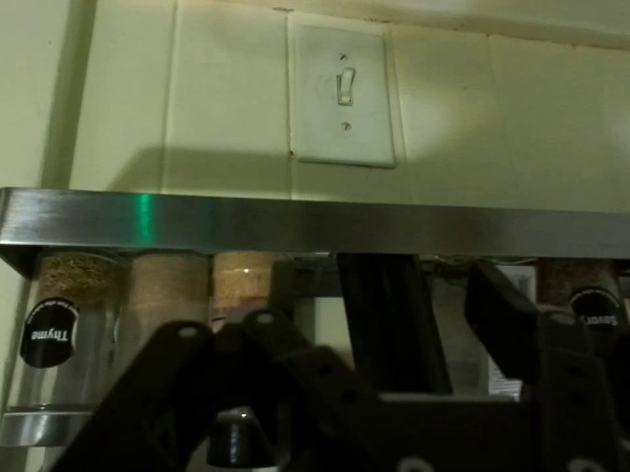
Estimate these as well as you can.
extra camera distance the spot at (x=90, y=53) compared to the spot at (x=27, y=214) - 13 centimeters
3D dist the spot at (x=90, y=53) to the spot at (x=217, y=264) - 18 centimeters
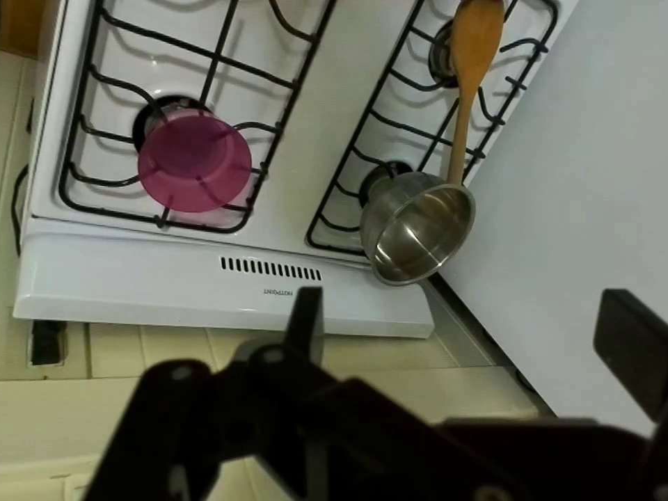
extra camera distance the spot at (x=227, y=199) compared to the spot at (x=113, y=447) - 52 centimeters
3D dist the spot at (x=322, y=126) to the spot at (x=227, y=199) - 16 centimeters
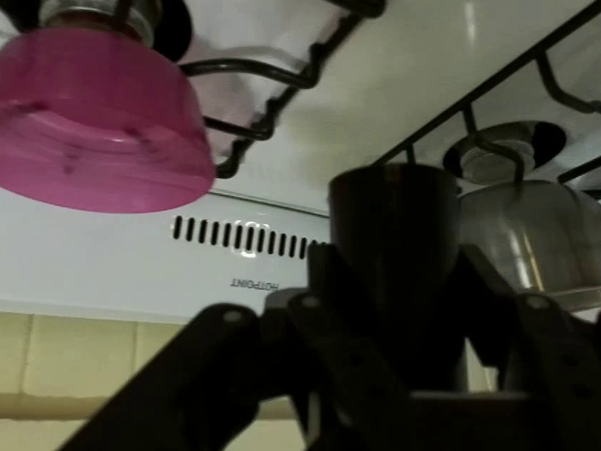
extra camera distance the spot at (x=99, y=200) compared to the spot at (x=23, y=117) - 7 centimeters
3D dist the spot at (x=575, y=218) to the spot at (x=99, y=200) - 30 centimeters
